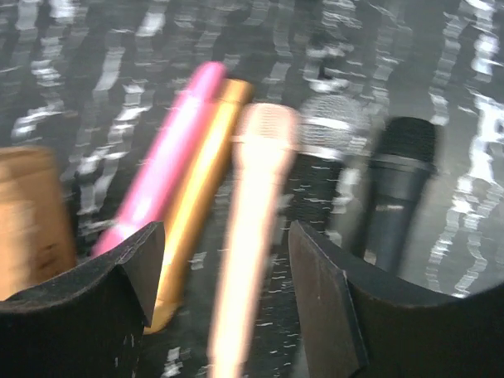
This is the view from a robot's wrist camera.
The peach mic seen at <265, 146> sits 145 millimeters from the gripper's fingertips.
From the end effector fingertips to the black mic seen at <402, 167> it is 162 millimeters.
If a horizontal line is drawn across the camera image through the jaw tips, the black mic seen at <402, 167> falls above it.
